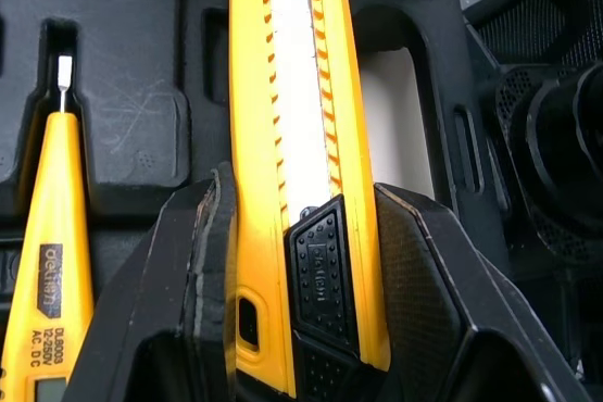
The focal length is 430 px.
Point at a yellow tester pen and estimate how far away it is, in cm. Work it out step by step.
Position in the image: (52, 298)
Endpoints: (22, 256), (89, 268)
Apparent size = √((89 − 22)² + (268 − 256)²) = 68 px
True size ≈ 1.3 cm
Distance = focal length × true size ÷ apparent size = 430 × 1.3 ÷ 68 = 8.2 cm
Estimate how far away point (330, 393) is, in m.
0.085
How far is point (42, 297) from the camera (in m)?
0.084
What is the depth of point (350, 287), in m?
0.089
